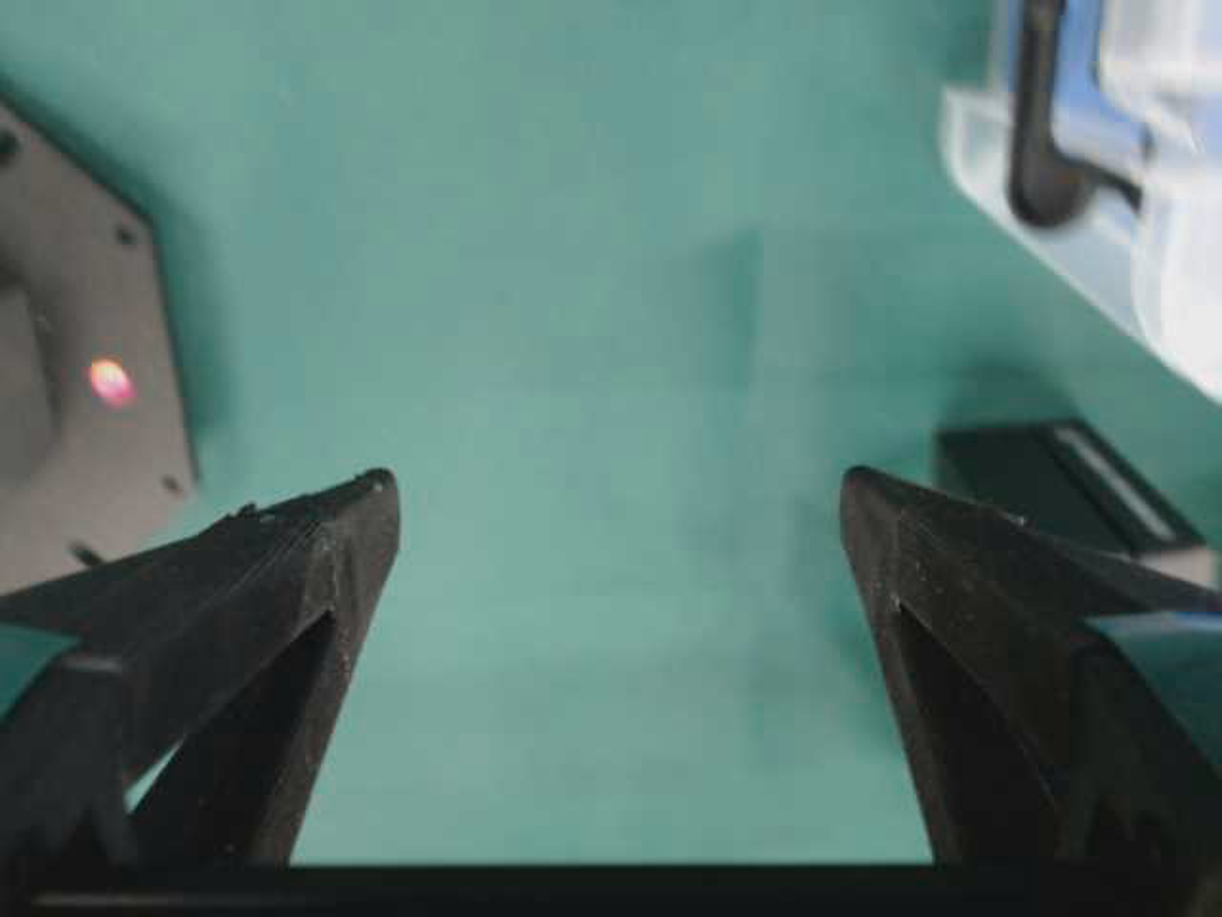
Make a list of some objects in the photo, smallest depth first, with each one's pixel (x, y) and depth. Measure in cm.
clear plastic container: [1138, 96]; 21.3 cm
black box: [1062, 478]; 36.4 cm

